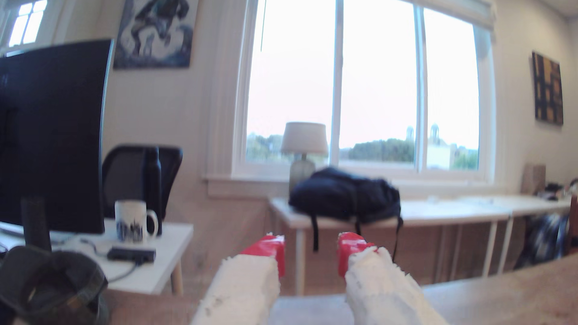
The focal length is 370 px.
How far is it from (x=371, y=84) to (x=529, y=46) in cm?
146.5

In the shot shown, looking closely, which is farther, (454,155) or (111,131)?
(454,155)

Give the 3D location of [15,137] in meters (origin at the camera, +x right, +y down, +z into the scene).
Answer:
(-0.705, -0.081, 0.620)

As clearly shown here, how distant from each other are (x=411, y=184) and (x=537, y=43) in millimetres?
1710

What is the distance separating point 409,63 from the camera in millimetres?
2075

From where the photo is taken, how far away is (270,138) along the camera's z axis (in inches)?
76.00

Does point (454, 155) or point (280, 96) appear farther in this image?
point (454, 155)

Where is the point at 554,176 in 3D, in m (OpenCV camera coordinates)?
(2.025, 0.054, 2.326)

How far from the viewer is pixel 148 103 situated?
175.5cm

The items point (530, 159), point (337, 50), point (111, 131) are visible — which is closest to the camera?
point (111, 131)

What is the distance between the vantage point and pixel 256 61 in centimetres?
188.5

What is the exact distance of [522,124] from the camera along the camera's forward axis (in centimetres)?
220.5

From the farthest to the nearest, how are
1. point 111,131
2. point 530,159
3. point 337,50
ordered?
point 530,159 → point 337,50 → point 111,131

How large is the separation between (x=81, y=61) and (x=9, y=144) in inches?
11.71

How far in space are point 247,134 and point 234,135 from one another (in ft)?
0.260

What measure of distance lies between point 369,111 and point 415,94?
1.068ft

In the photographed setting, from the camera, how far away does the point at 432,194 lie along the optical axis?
208.3 centimetres

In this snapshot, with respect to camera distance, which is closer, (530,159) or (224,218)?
(224,218)

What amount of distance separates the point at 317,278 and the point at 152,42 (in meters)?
1.510

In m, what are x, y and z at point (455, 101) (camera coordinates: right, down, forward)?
(0.967, -0.436, 2.159)

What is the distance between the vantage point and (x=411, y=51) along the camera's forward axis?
6.805ft

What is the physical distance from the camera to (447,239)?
206.2 centimetres

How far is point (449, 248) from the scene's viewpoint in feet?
6.788
